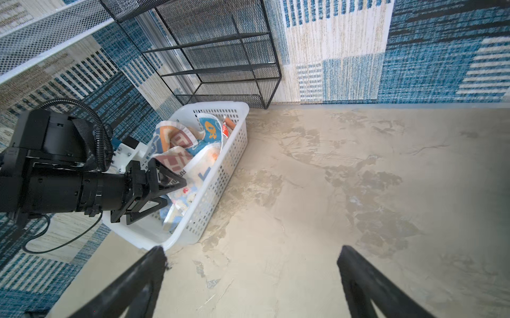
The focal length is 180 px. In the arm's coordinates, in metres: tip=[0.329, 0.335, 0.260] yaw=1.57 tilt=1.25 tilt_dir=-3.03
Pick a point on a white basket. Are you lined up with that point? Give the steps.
White basket: at (146, 234)
Going straight down, the gripper lands at: (306, 308)
Offset right in the image: about -0.262 m
Offset up in the image: about 0.106 m
Image right, in the arm's axes = (cos(yaw), sin(yaw)) = (cos(1.57), sin(1.57)) = (0.001, 1.000)
Image up, in the arm's axes = (-sin(yaw), cos(yaw)) = (-1.000, 0.001)
Move = offset right * image right + offset up * image up = -0.262 * (0.001, 1.000) + 0.106 * (-1.000, 0.001) = (-0.106, -0.262) m
Target = tip + move = (0.329, 0.335) + (-0.106, -0.262) = (0.223, 0.073) m
Distance to move = sqrt((-0.106)^2 + (-0.262)^2) = 0.283 m
Lined up (within 0.02 m)? 0.283 >= 0.02, so no
